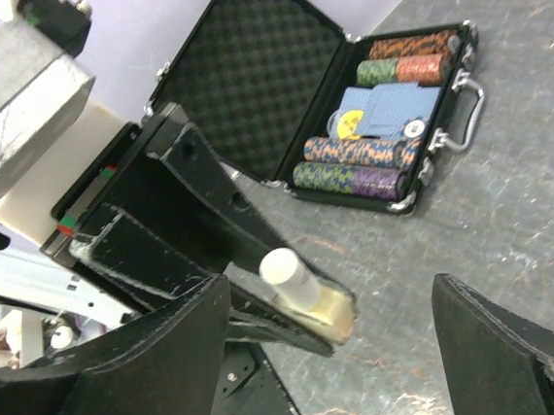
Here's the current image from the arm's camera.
Query: Which way — left or right — should the gripper slide to avoid the white cap at 285,272?
Result: Right
Query: Hey, how would you shift the white cap at 285,272 so it ends up where the bottle at 311,298 is? Use the camera's left/right, up/down and forward/back.
Result: 0.9 cm right; 1.3 cm down; 1.7 cm forward
